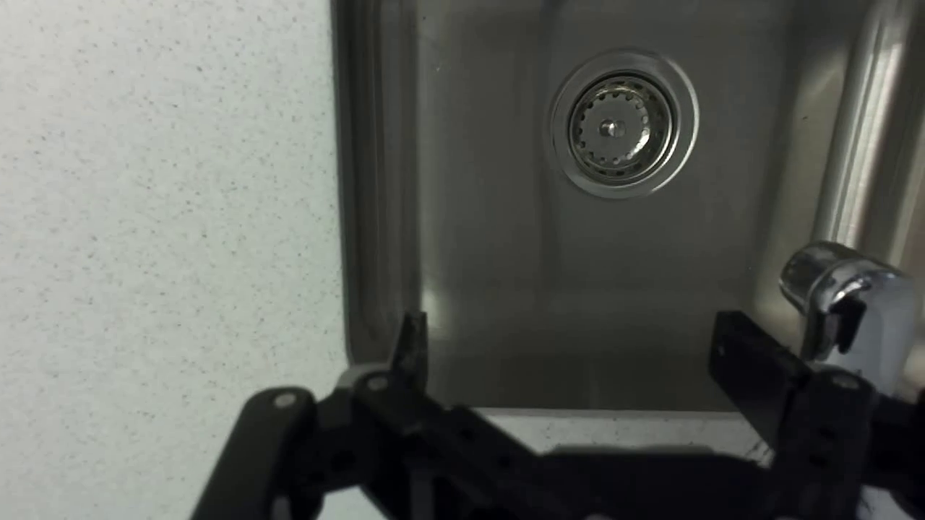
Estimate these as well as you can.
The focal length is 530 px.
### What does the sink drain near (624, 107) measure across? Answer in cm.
11.6

